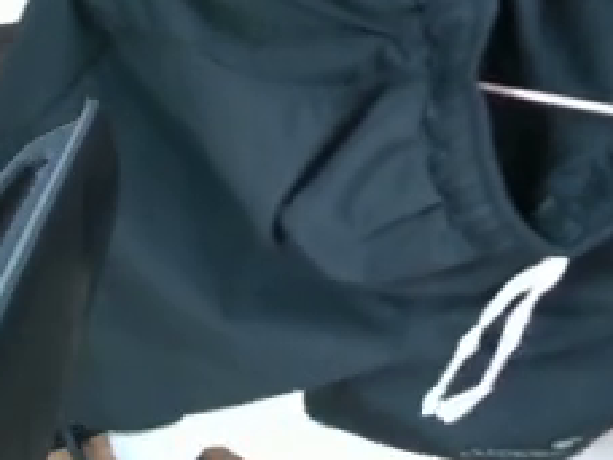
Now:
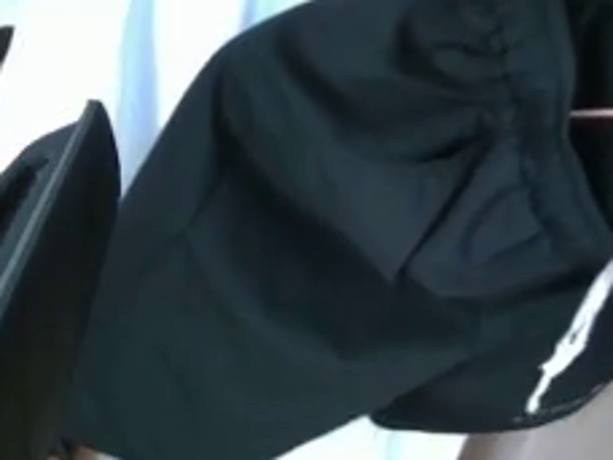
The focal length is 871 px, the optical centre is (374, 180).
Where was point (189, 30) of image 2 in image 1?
hidden
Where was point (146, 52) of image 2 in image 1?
hidden
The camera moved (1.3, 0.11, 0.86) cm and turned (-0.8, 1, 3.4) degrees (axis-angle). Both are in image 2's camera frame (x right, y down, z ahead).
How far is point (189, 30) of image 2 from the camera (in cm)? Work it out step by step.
Match in image 1: hidden, so can't triangulate
Estimated depth ~ 65.5 cm
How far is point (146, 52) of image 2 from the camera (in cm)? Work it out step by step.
Match in image 1: hidden, so can't triangulate
Estimated depth ~ 66.4 cm
